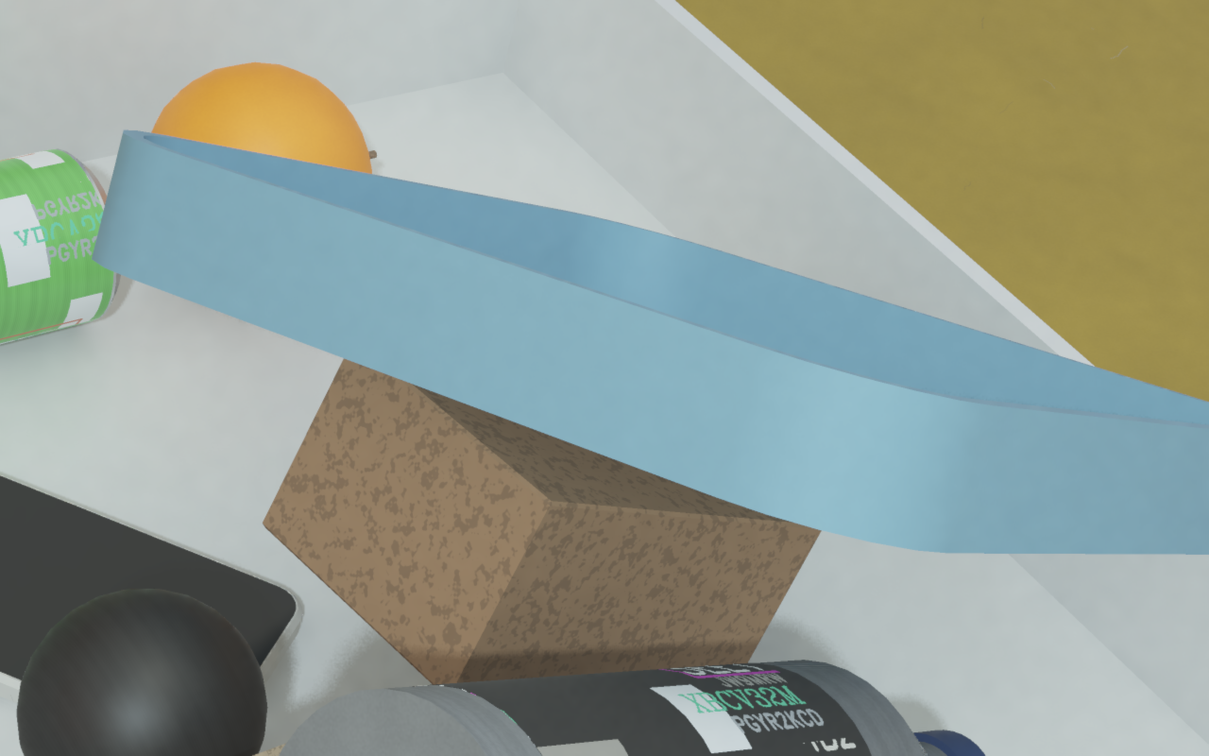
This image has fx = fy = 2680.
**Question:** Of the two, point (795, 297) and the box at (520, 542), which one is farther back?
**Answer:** point (795, 297)

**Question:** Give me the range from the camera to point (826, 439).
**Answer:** 52.3 cm

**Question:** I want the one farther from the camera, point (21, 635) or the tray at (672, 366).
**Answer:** point (21, 635)

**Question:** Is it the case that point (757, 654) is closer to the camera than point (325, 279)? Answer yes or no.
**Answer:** no

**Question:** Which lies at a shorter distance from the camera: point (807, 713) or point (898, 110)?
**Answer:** point (807, 713)

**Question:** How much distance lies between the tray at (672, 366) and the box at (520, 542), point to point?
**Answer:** 7.6 cm

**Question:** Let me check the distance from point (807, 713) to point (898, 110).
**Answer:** 49.1 cm

